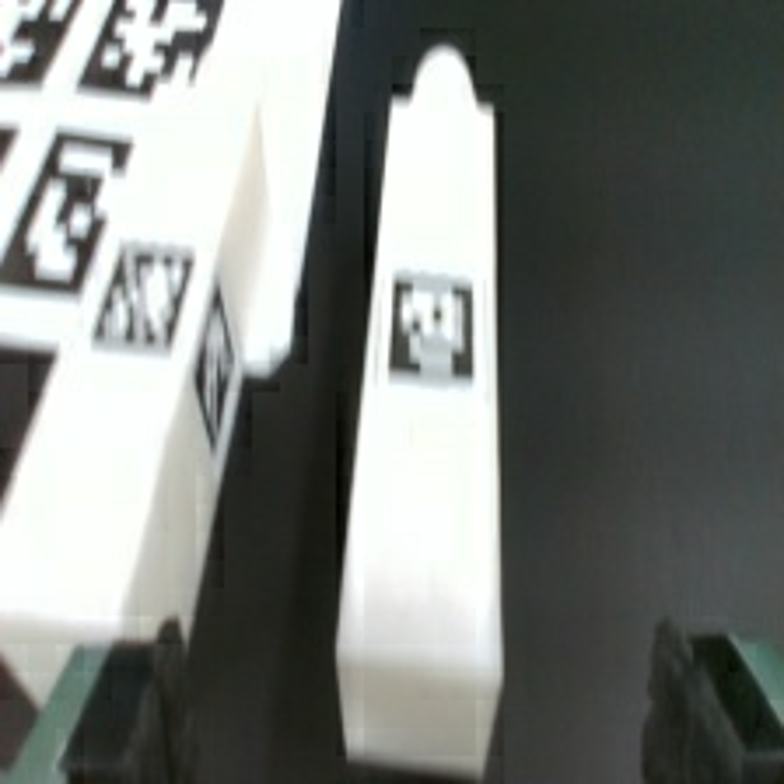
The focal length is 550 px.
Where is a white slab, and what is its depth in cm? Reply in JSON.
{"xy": [421, 659], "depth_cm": 9.9}
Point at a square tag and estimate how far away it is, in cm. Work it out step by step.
Pixel: (432, 330)
Opposite edges: (393, 329), (470, 329)
Size in pixels = 470 − 393 = 77 px
True size ≈ 1.8 cm
Depth = focal length × true size ÷ size in pixels = 550 × 1.8 ÷ 77 = 12.9 cm
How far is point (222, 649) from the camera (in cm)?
13.5
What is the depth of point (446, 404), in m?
0.120
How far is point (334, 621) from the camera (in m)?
0.137
